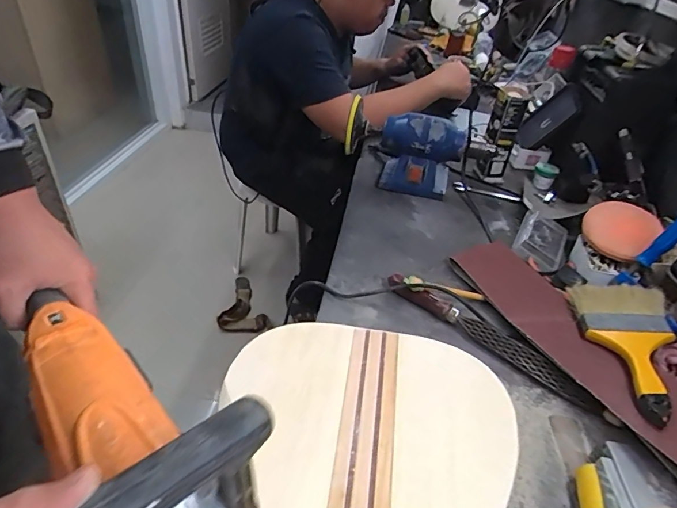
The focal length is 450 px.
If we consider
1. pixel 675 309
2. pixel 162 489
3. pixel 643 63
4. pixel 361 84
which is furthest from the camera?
pixel 361 84

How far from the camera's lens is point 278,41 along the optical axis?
114.2cm

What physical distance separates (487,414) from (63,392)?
1.317 feet

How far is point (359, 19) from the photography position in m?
1.18

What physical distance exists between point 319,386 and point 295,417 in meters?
0.05

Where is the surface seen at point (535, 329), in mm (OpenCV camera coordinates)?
(282, 108, 649)

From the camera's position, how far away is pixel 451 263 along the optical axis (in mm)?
762

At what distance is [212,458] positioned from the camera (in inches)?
9.75

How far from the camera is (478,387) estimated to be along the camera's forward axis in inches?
20.37

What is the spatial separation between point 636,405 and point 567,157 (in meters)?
0.62

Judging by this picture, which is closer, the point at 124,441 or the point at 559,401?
the point at 124,441

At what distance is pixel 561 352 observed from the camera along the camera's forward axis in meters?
0.61

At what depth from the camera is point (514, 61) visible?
171.8cm

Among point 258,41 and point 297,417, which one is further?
point 258,41

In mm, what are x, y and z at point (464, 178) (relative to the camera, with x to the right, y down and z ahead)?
(294, -176, 1057)

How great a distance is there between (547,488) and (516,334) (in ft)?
0.67

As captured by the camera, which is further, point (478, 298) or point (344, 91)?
point (344, 91)

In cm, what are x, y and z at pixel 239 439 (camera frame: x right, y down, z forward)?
(-5.6, 10.5, 25.6)

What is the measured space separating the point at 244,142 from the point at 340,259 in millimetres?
724

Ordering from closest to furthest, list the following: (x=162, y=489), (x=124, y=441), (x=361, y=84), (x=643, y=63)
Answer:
1. (x=162, y=489)
2. (x=124, y=441)
3. (x=643, y=63)
4. (x=361, y=84)

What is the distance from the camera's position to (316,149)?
1249 mm

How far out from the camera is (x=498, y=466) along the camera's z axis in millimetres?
444

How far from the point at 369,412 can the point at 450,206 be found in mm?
569
